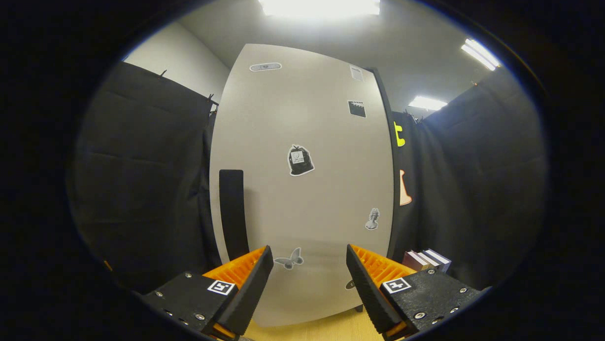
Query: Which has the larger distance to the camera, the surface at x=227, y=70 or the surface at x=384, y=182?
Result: The surface at x=227, y=70.
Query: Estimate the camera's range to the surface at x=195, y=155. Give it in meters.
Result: 0.730 m.
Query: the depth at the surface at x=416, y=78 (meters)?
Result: 1.725 m.
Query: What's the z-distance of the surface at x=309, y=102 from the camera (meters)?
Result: 0.240 m.
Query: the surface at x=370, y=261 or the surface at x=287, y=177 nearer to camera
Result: The surface at x=370, y=261.
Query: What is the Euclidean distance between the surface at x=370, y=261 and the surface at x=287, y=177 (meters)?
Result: 0.159 m.
